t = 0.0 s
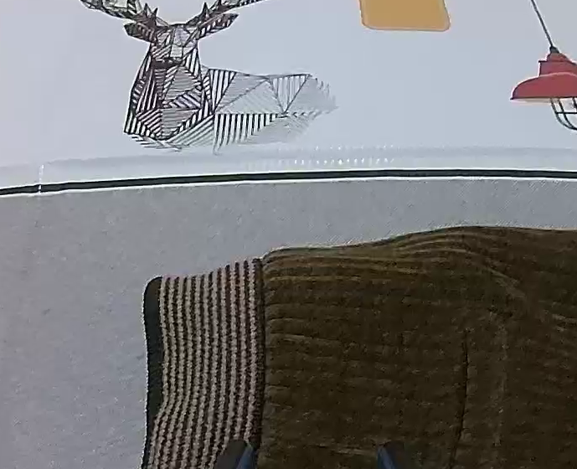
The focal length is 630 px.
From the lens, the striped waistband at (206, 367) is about 0.196 meters away.
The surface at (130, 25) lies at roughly 0.423 meters from the camera.
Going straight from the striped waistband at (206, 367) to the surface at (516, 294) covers 0.128 meters.
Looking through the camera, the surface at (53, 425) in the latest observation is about 0.267 meters away.
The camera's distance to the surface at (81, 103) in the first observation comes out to 0.382 meters.
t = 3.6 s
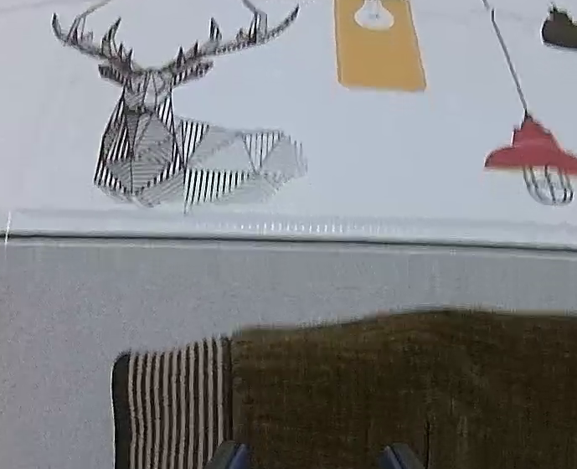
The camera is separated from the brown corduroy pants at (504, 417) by 0.241 meters.
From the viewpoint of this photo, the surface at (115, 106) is 0.394 meters away.
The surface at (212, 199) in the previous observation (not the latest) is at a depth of 0.330 meters.
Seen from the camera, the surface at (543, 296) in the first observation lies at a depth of 0.245 meters.
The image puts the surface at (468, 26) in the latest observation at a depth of 0.460 meters.
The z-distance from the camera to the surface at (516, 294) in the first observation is 0.241 meters.
